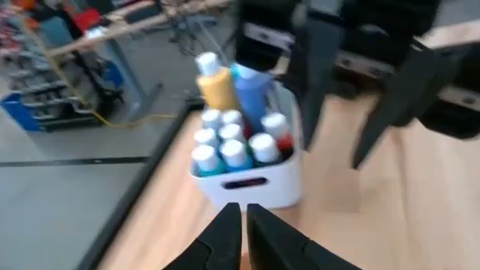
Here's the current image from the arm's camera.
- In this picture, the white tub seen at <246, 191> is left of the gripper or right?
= right
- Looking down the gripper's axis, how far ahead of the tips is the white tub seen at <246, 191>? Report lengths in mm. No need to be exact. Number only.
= 241
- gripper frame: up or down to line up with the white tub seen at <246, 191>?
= down
